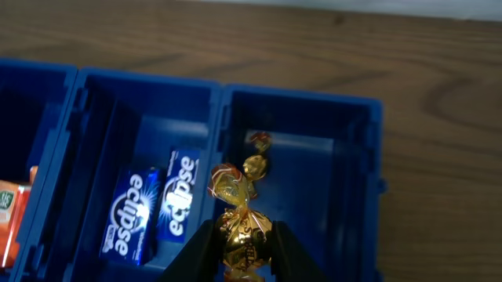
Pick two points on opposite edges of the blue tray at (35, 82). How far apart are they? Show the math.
Physical span ≈ 12.8 cm
Edge pixels: (38, 63), (38, 254)
Apparent span = 254 - 63 = 191 px
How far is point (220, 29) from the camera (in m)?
0.272
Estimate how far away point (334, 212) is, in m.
0.202
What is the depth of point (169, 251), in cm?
21.6
